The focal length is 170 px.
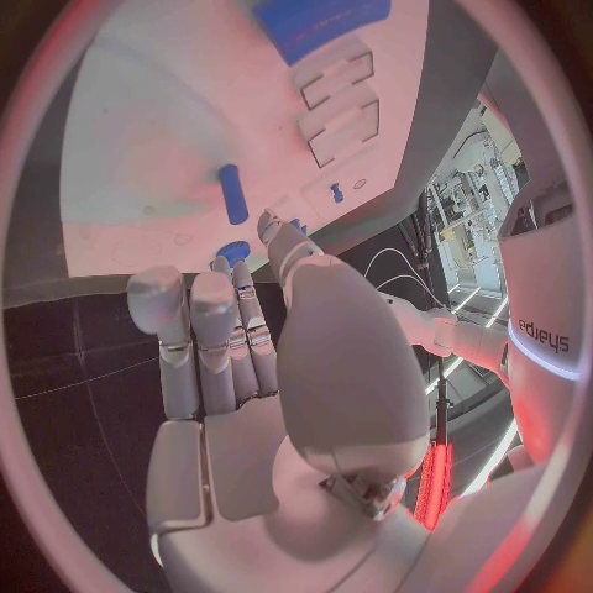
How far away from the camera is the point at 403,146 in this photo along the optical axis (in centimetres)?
17.0

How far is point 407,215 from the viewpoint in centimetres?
56.6

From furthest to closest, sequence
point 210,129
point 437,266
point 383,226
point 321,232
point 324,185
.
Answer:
point 437,266 > point 383,226 > point 321,232 > point 324,185 > point 210,129

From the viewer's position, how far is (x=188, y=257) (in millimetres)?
235

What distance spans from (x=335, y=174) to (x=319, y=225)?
14.6 centimetres

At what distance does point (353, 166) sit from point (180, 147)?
0.196m

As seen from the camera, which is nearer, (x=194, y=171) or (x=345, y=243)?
(x=194, y=171)

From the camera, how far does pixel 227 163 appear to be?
0.125 m

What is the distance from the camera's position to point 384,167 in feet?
0.690

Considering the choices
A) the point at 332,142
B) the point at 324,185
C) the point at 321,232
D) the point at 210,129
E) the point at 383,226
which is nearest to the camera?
the point at 210,129

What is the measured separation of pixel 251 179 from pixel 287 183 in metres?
0.047

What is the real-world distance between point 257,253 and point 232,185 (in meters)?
0.239

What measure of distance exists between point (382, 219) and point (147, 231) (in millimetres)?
587

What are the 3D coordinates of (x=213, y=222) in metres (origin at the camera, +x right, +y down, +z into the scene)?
(-0.098, -0.075, 0.191)

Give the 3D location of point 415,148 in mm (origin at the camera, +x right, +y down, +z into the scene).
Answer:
(197, -186, 180)

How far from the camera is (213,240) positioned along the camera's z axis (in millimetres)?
228

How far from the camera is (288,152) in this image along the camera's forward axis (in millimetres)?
141

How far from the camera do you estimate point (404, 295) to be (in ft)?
2.187

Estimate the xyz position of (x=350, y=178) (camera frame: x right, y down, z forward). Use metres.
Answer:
(0.085, -0.135, 0.209)

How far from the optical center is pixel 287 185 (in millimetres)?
186

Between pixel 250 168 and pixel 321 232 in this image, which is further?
pixel 321 232

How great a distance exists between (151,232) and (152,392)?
2.224 feet

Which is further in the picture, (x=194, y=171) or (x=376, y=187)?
(x=376, y=187)
